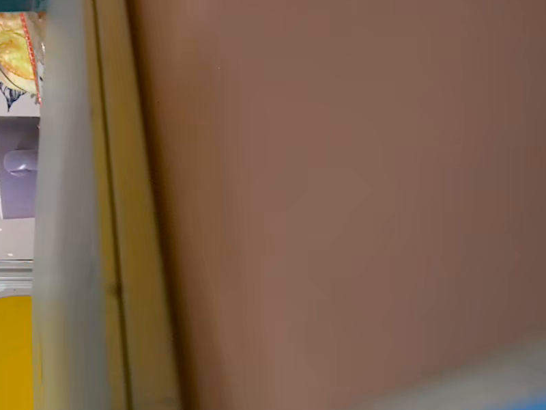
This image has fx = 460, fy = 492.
The point at (7, 238) has a depth from the camera of 70cm.
The point at (29, 64) has a depth from the camera of 29cm.
The point at (2, 2) has a depth from the camera of 21cm.
The point at (1, 22) has a depth from the camera of 26cm.
The point at (15, 311) has a depth from the camera of 40cm.
The straight-line distance between the point at (1, 22) and the point at (29, 64) is 4cm.
In the real scene, the point at (7, 238) and the point at (2, 2) are separated by 61cm, point to point.
